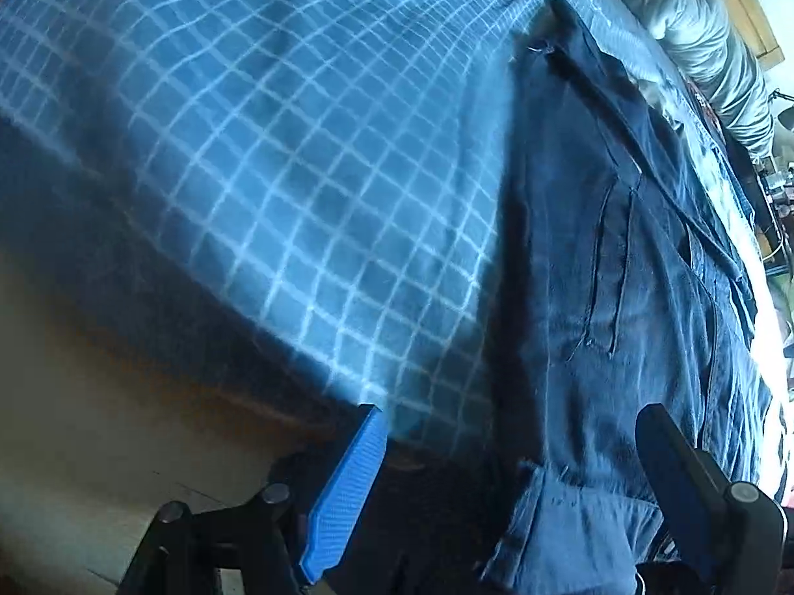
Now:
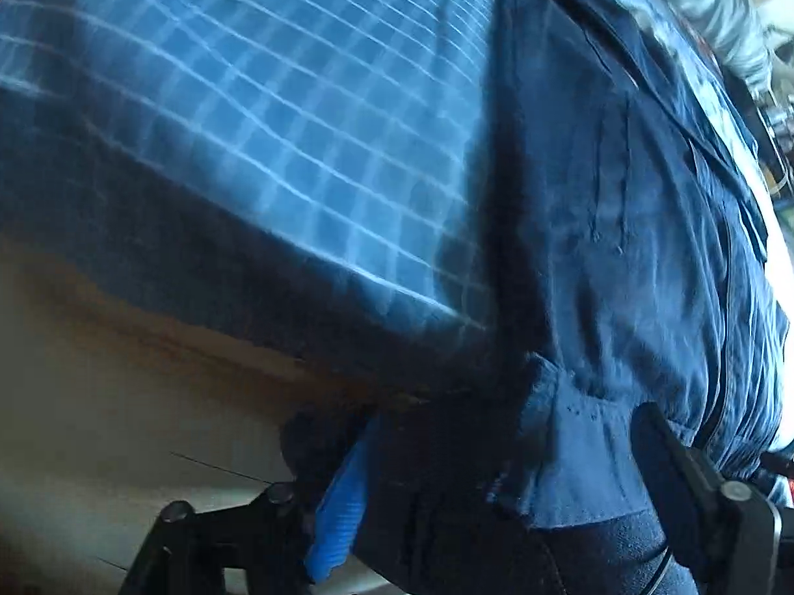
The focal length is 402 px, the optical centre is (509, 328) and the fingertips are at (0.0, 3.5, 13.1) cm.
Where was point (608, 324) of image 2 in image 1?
[594, 422]
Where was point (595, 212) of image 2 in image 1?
[590, 319]
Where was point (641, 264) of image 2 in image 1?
[628, 364]
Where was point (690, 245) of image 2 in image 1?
[677, 340]
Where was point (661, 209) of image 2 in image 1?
[652, 307]
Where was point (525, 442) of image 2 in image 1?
[514, 533]
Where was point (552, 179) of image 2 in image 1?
[553, 291]
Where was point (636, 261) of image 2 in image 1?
[624, 362]
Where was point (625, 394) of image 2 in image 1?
[604, 481]
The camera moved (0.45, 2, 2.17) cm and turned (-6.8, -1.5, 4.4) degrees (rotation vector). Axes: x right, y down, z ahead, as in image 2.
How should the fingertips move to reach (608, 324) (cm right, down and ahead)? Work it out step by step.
Match in image 1: (594, 422)
Lens distortion: too large to triangulate
Depth by eye ≈ 14.1 cm
Right of the camera = (x - centre x) × depth / focal length = (608 - 509) × 14.1 / 402 = 3.5 cm
Down from the camera = (y - centre y) × depth / focal length = (324 - 328) × 14.1 / 402 = -0.1 cm
From the fingertips = (right, down, depth) - fingertips = (3.5, -0.1, 14.1) - (0.0, 3.5, 13.1) = (3.5, -3.6, 1.0) cm
Between the fingers? no
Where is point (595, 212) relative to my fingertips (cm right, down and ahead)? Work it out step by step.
Match in image 1: (590, 319)
Lens distortion: too large to triangulate
Depth by eye ≈ 16.1 cm
Right of the camera ≈ 3.6 cm
Down from the camera ≈ -4.8 cm
From the fingertips = (right, down, depth) - fingertips = (3.6, -4.8, 16.1) - (0.0, 3.5, 13.1) = (3.6, -8.3, 3.0) cm
Between the fingers? no
